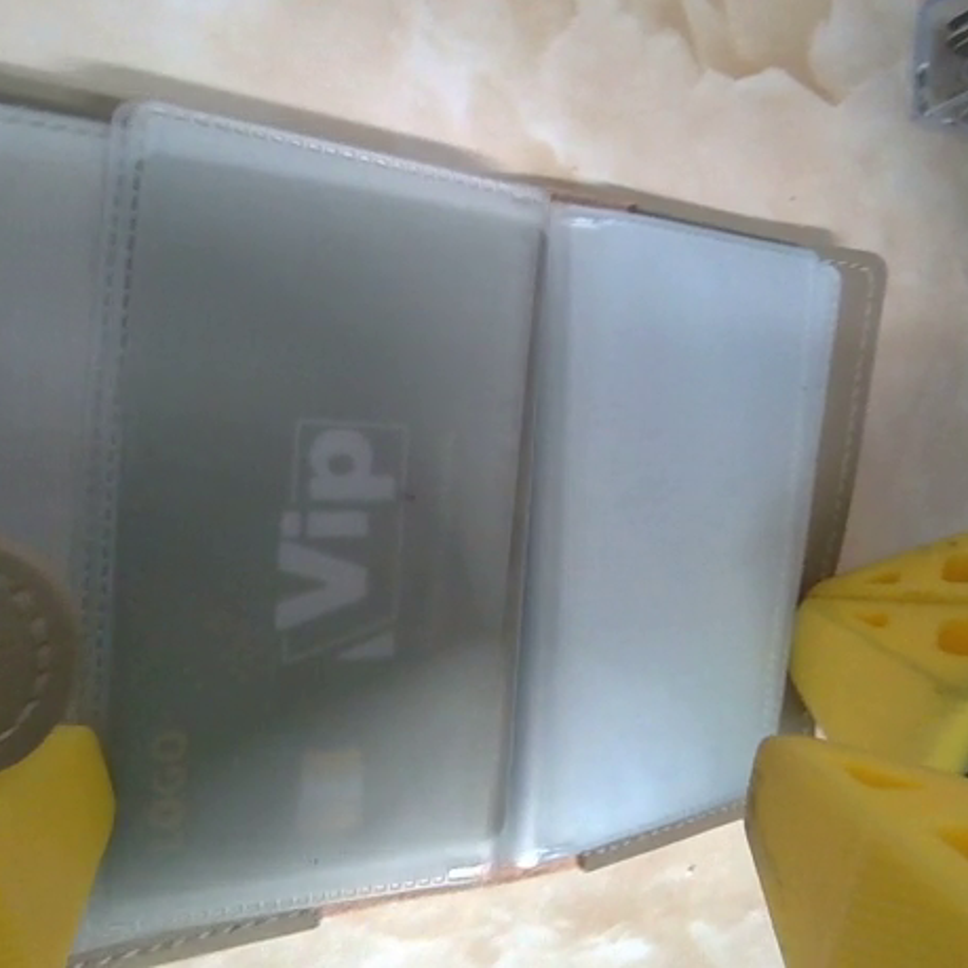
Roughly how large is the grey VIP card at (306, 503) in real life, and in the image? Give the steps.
Physical size: about 9.4 cm
Opposite edges: (279, 904), (331, 147)
Apparent size = sqrt((331 - 279)^2 + (904 - 147)^2) = 759 px
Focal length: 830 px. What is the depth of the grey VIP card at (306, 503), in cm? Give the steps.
Depth = focal length * physical size / apparent size = 830 * 9.4 / 759 = 10.3 cm
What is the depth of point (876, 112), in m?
0.158
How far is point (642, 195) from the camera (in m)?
0.133
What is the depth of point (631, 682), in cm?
12.6
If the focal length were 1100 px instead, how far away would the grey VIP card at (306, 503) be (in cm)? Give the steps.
Depth = focal length * physical size / apparent size = 1100 * 9.4 / 759 = 13.6 cm
